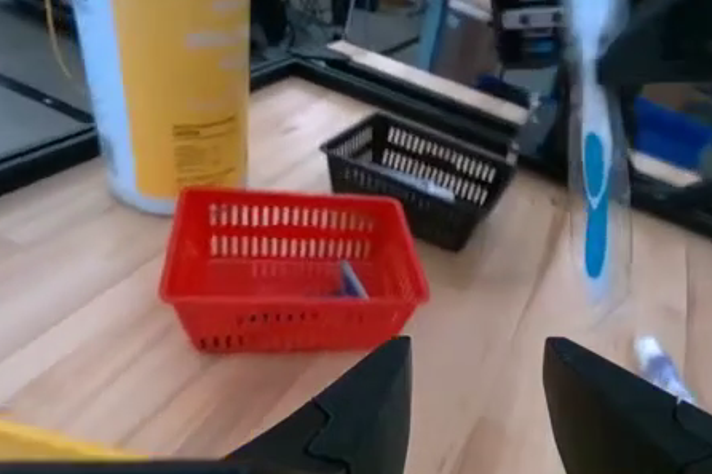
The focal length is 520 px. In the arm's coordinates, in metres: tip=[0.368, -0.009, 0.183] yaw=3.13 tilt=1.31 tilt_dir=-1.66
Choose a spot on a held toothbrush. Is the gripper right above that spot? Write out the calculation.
Held toothbrush: at (594, 173)
Going straight down, the gripper lands: below the image
Gap right in the image ≈ 0.060 m
Gap up in the image ≈ 0.128 m
Image right, in the arm's axes = (cos(yaw), sin(yaw)) = (cos(3.13), sin(3.13)) = (-1.000, 0.012)
Image up, in the arm's axes = (-sin(yaw), cos(yaw)) = (-0.012, -1.000)
Move = gap right × image right + gap up × image up = 0.060 × (-1.000, 0.012) + 0.128 × (-0.012, -1.000) = (-0.062, -0.127) m
New position = tip + move = (0.368, -0.009) + (-0.062, -0.127) = (0.306, -0.136) m
Distance to move = √((-0.062)² + (-0.127)²) = 0.141 m
Lined up (within 0.02 m)? 0.141 ≥ 0.02, so no
